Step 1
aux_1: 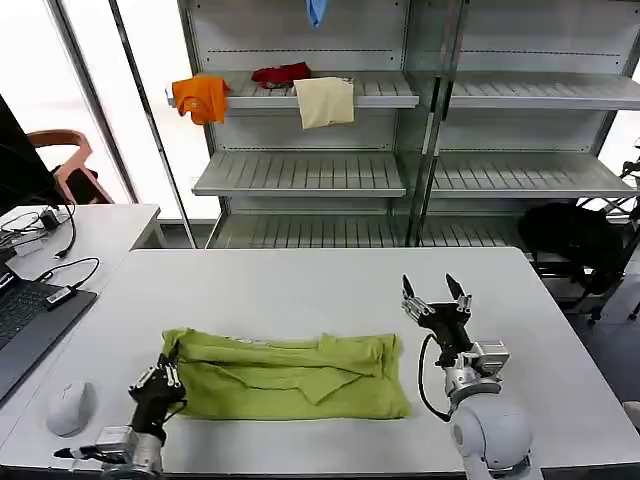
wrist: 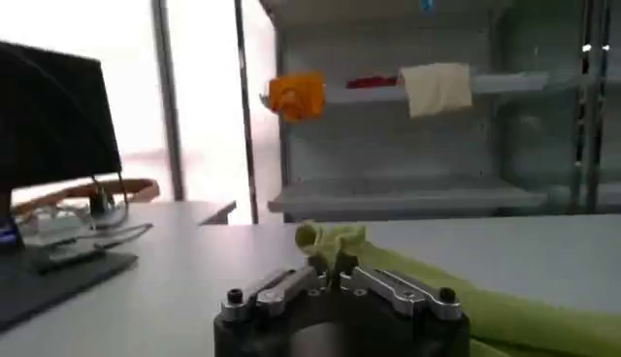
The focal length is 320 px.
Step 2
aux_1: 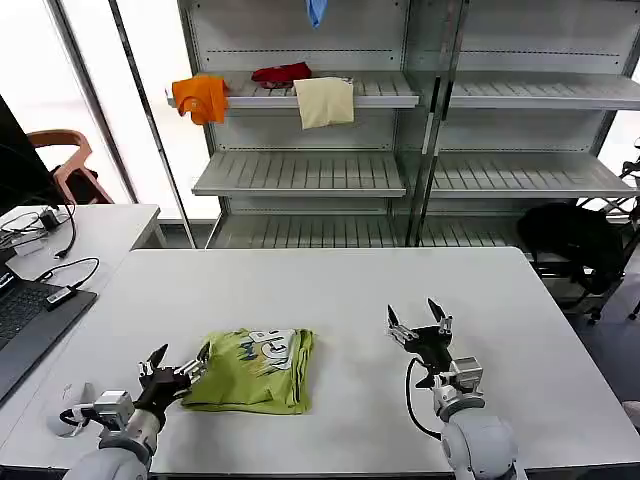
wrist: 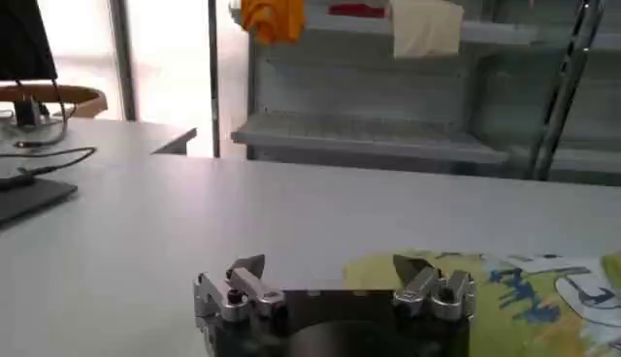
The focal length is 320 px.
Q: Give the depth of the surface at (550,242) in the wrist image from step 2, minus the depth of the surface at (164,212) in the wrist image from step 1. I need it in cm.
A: -39 cm
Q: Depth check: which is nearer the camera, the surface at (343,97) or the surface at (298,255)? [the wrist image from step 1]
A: the surface at (298,255)
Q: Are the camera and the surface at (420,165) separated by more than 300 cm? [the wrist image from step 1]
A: no
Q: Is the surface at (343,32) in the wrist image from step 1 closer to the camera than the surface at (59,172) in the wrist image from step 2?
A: no
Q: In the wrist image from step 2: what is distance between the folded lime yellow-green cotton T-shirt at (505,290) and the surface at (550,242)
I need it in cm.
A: 22 cm
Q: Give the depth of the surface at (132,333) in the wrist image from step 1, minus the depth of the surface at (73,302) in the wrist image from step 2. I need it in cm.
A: 6 cm
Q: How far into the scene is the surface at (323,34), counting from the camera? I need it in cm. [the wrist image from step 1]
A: 139 cm
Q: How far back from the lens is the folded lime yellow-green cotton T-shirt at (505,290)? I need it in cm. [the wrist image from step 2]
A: 22 cm
